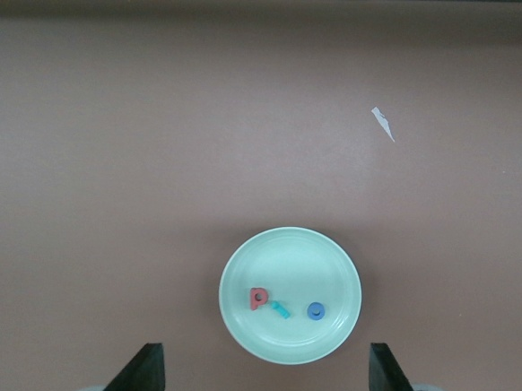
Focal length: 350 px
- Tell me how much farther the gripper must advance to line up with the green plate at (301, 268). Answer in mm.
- about 331 millimetres
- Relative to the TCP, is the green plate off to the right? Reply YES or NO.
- YES
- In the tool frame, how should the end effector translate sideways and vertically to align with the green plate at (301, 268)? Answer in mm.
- right: 27 millimetres, then down: 38 millimetres
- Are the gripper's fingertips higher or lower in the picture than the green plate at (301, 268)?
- lower
